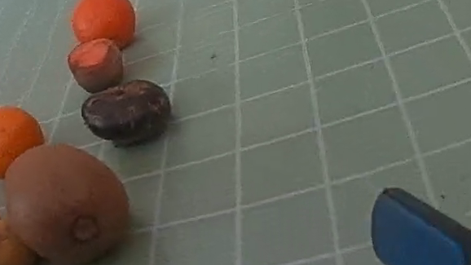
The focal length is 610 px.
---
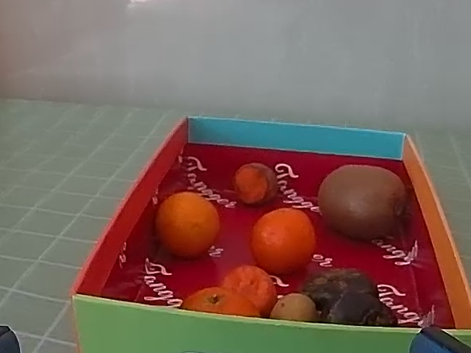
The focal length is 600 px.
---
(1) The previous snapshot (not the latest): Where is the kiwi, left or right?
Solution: left
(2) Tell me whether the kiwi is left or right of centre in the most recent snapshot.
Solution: right
